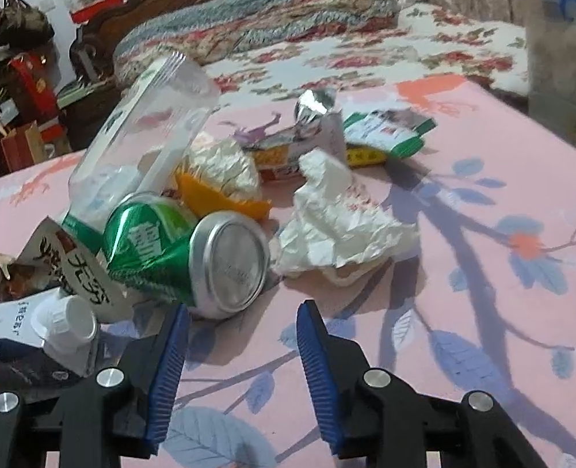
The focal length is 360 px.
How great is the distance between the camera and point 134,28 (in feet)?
6.059

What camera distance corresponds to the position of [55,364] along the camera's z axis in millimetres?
155

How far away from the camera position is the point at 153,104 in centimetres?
23.9

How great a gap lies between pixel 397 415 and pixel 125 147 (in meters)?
0.235

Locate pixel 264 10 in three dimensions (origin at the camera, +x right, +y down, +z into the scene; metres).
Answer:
(-0.094, -1.242, 1.697)

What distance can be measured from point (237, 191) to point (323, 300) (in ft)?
0.320

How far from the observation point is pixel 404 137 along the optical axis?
0.288 metres

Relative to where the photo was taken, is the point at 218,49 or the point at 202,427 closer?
the point at 202,427

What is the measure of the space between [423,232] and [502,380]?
12.0cm

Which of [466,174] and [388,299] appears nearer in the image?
[388,299]

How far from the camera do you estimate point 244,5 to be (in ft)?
5.760

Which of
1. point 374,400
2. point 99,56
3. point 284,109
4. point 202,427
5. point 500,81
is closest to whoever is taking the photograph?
point 374,400

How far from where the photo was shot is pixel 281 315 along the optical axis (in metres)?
0.205

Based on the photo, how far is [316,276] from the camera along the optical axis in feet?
0.739

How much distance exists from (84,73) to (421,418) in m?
2.490

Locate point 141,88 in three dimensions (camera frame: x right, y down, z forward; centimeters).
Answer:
(-10.8, -11.1, 23.7)

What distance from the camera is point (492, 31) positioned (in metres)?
0.963

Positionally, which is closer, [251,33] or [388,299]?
[388,299]

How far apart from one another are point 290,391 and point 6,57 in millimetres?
2298

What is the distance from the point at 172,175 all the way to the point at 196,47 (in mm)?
1334

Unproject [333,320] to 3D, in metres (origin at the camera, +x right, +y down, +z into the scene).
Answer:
(0.026, 0.049, 0.197)

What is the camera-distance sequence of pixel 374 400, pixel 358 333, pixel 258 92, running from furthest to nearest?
1. pixel 258 92
2. pixel 358 333
3. pixel 374 400

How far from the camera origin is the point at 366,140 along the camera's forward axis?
0.299 metres
